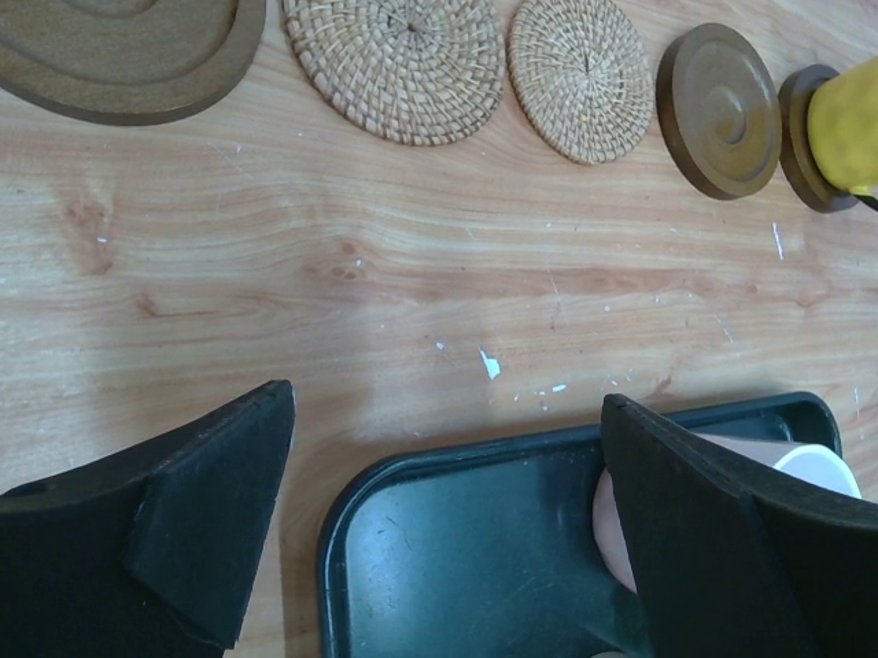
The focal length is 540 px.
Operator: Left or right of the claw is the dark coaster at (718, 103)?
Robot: It's right for the dark coaster at (718, 103).
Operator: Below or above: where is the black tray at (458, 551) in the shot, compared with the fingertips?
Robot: The black tray at (458, 551) appears below the fingertips in the shot.
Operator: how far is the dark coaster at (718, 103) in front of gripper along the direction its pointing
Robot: I'd say 24.8 centimetres.
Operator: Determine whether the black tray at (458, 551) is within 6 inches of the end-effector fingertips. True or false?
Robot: true
